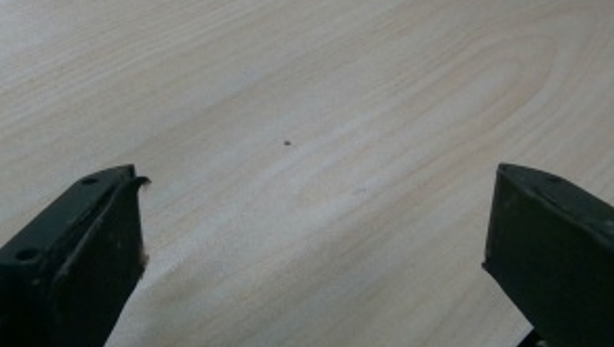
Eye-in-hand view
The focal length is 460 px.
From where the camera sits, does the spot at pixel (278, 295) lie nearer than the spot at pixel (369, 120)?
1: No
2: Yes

2

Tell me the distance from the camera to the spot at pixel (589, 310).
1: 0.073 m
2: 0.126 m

1

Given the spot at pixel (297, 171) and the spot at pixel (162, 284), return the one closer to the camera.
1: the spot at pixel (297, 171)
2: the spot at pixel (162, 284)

2

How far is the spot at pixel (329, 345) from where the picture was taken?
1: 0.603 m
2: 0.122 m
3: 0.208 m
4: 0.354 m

2

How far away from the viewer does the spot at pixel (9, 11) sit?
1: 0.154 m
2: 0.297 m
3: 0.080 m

1

